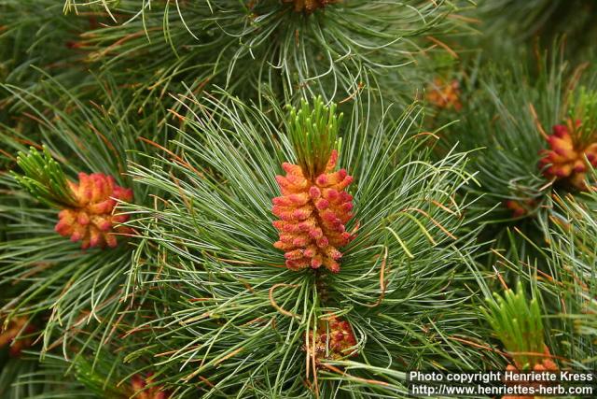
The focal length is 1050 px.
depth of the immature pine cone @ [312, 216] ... 14 inches
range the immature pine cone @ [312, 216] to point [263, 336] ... 2 inches
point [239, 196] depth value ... 16 inches
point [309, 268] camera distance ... 15 inches
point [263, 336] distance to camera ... 15 inches
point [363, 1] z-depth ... 18 inches
